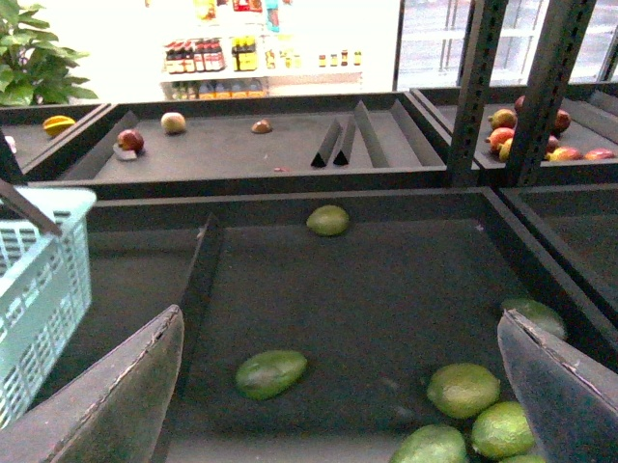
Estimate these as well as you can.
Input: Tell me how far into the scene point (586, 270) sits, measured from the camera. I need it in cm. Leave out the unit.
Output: 62.9
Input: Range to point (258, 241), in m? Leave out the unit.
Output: 0.853
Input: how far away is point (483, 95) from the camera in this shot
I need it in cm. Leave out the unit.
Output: 79.9
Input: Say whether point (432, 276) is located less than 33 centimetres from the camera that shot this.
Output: No
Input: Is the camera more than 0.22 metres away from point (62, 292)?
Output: Yes
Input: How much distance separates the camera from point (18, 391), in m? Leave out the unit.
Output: 0.451
